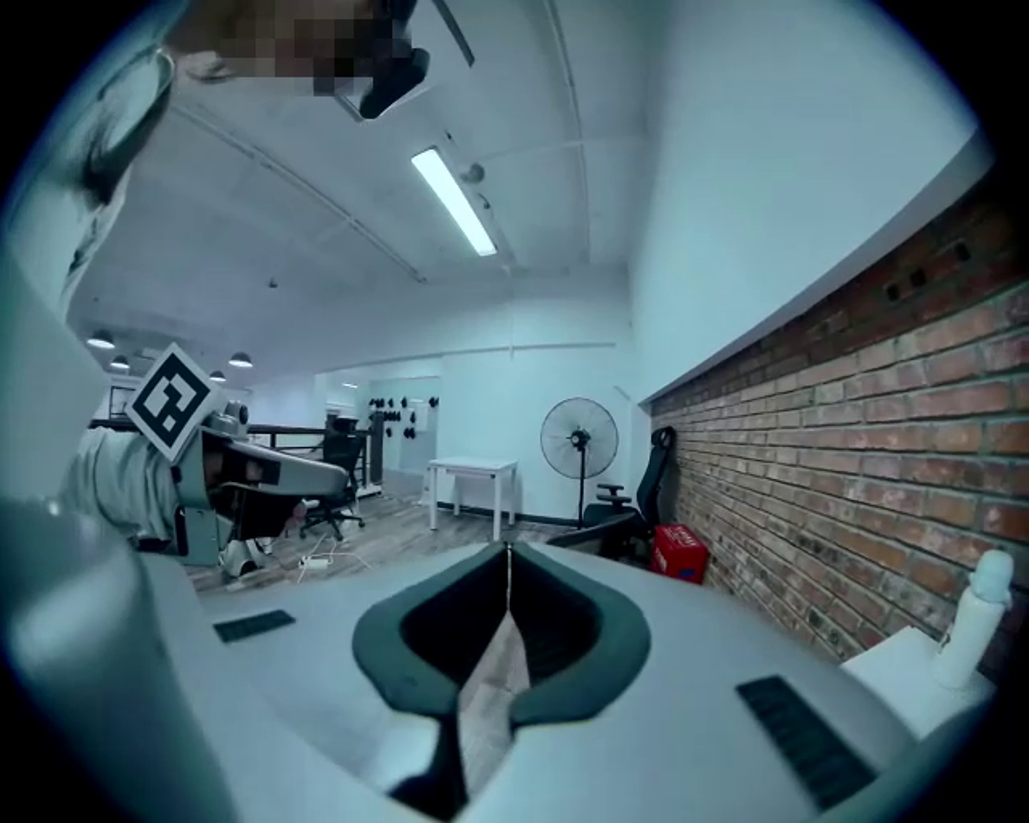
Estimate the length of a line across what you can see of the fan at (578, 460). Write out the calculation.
Physical size ≈ 68.4 cm
Edge pixels: (557, 471), (618, 441)
Size in the image = √((618 - 557)² + (471 - 441)²) = 68 px
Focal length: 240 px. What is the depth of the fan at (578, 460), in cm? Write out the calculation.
Distance from the camera = focal length × physical size / size in the image = 240 × 68.4 / 68 = 241.4 cm
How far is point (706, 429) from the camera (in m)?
1.139
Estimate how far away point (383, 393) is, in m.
3.695
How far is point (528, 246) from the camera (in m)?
2.442
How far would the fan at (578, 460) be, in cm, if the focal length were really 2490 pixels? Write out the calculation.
Distance from the camera = focal length × physical size / size in the image = 2490 × 68.4 / 68 = 2504.6 cm
